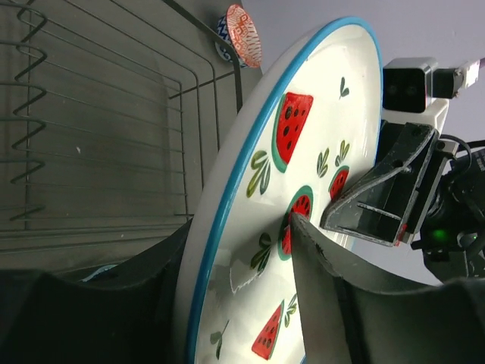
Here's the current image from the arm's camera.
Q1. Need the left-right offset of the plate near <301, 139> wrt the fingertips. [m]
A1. 0.025 metres right

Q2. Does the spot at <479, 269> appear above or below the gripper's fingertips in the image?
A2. below

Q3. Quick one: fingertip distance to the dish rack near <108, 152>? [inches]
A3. 10.2 inches

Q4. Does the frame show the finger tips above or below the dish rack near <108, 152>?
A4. below

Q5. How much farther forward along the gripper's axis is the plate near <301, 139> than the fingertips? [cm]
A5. 2.3 centimetres

